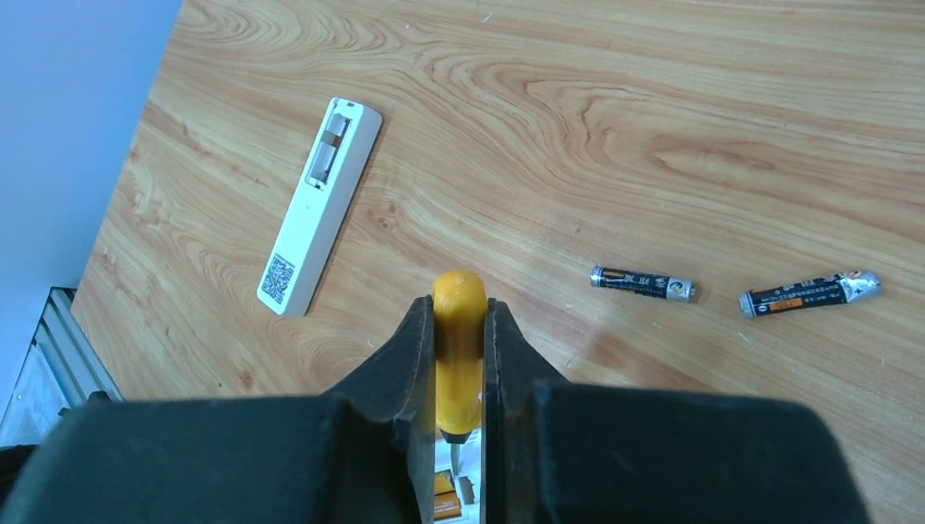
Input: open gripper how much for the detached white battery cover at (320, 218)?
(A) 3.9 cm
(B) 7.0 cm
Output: (A) 3.9 cm
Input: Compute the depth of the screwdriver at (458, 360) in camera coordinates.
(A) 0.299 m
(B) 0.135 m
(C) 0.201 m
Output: (B) 0.135 m
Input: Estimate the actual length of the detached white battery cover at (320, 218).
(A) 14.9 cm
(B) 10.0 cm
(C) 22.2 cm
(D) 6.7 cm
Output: (A) 14.9 cm
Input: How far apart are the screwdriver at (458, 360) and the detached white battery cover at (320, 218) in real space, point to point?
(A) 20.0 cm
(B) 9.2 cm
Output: (A) 20.0 cm
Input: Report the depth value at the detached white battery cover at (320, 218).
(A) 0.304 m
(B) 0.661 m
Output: (A) 0.304 m
